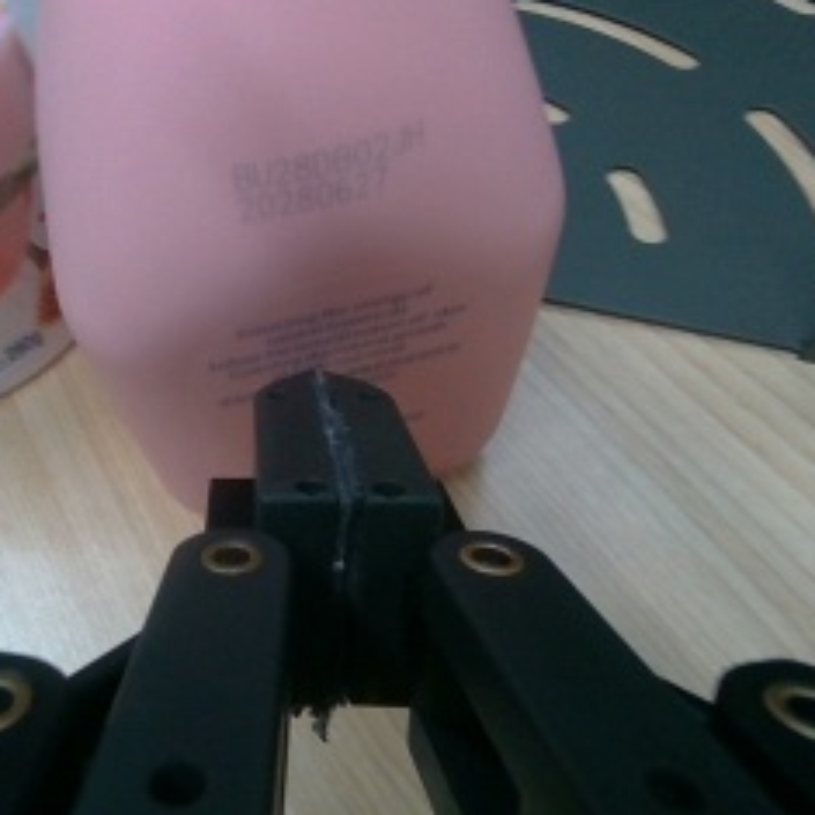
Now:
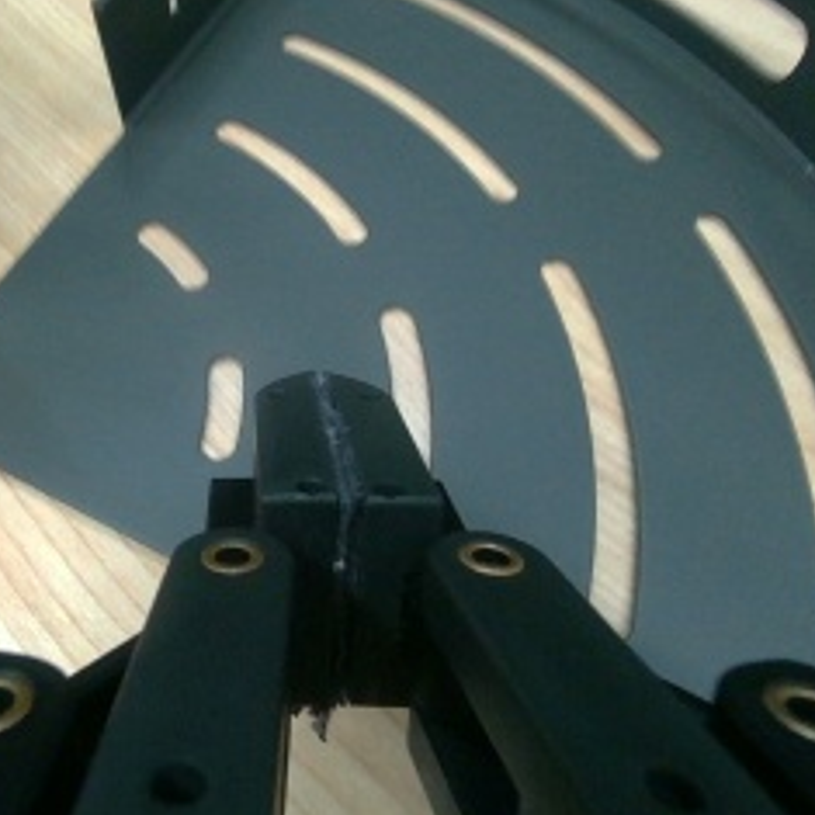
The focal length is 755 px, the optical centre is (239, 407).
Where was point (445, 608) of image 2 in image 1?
on the gripper
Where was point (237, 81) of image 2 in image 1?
out of view
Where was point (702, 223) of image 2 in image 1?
out of view
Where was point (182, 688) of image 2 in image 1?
on the gripper
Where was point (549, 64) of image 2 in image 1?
out of view
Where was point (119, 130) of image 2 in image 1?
out of view
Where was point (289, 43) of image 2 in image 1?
out of view
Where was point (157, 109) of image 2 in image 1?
out of view
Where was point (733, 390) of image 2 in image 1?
out of view
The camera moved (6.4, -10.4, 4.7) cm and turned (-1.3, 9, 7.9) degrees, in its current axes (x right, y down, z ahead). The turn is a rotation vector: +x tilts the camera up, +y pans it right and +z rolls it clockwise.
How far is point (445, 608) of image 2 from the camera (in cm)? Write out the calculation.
In image 1: it moves with the camera, so can't triangulate
Depth by eye ≈ 7.0 cm
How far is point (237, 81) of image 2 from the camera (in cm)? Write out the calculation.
In image 1: out of view, so can't triangulate
Depth by eye ≈ 21.3 cm
